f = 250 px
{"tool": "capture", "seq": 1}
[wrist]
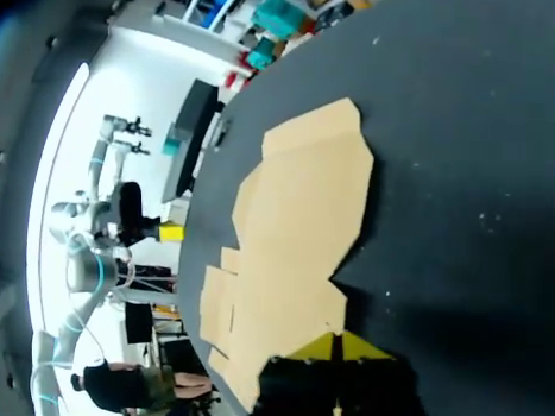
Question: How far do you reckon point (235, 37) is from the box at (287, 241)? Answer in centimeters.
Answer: roughly 347.1 centimetres

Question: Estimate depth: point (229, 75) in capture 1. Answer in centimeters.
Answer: roughly 324.0 centimetres

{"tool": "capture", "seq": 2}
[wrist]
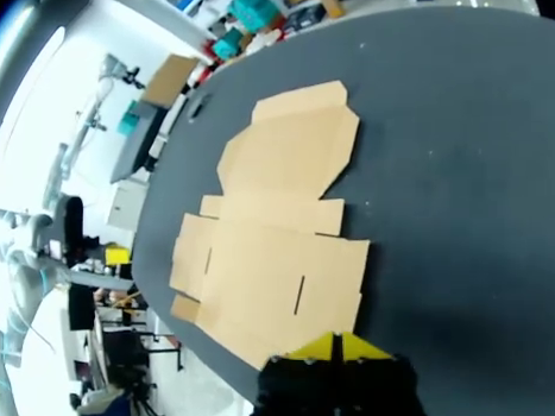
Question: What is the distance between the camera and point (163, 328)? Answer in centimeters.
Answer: roughly 150.5 centimetres

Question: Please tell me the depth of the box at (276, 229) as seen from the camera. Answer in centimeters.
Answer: roughly 31.2 centimetres

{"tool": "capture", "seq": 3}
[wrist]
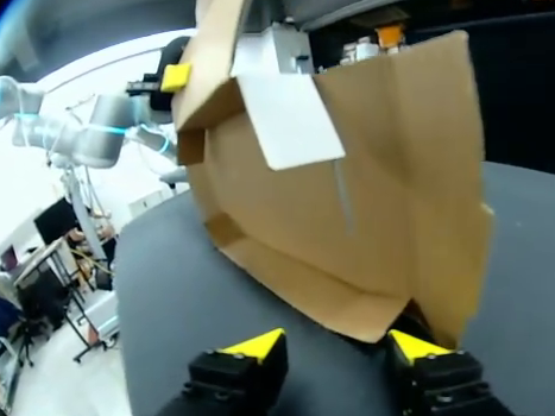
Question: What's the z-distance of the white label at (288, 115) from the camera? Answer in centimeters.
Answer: roughly 9.2 centimetres

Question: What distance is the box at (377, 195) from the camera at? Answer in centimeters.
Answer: roughly 11.0 centimetres

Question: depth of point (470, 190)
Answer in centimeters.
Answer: roughly 5.9 centimetres

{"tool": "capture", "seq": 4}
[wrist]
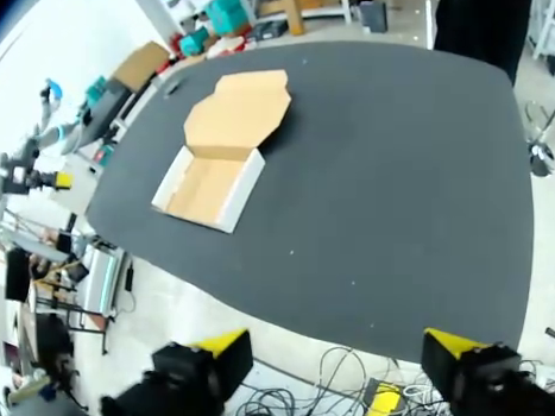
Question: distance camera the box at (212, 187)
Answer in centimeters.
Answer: roughly 47.4 centimetres

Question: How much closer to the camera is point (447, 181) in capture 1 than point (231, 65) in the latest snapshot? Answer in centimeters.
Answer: 56.8 centimetres

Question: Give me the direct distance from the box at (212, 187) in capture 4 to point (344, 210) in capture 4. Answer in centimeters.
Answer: roughly 25.9 centimetres

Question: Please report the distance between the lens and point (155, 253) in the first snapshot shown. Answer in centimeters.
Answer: roughly 290.2 centimetres

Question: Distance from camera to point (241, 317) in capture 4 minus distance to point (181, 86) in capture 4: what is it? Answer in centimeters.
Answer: roughly 34.6 centimetres

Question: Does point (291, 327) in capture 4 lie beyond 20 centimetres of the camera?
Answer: yes

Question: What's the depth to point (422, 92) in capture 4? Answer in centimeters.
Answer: roughly 40.1 centimetres

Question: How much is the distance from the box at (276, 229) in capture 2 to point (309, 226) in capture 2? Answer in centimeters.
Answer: roughly 5.1 centimetres

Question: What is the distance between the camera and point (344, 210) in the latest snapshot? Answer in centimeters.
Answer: roughly 35.2 centimetres

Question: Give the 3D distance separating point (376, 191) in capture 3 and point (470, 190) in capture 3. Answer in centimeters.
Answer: roughly 5.1 centimetres

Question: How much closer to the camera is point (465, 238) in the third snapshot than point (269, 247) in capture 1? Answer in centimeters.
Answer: 23.5 centimetres

